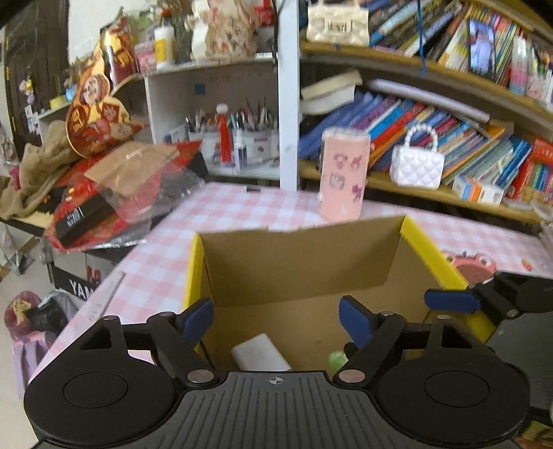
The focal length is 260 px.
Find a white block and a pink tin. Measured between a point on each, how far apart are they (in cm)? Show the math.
White block: pixel (261, 352), depth ≈ 23.6 cm
Pink tin: pixel (342, 176), depth ≈ 41.7 cm
Difference across the image ≈ 25.0 cm
Depth difference = 41.7 - 23.6 = 18.1 cm
Total distance = √(difference across the image² + depth difference²) = √(25.0² + 18.1²) = 30.9 cm
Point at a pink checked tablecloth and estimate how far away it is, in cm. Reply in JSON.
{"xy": [242, 211], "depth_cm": 50.5}
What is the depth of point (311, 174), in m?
0.57
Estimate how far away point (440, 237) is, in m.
0.44
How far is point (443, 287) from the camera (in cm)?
20.7
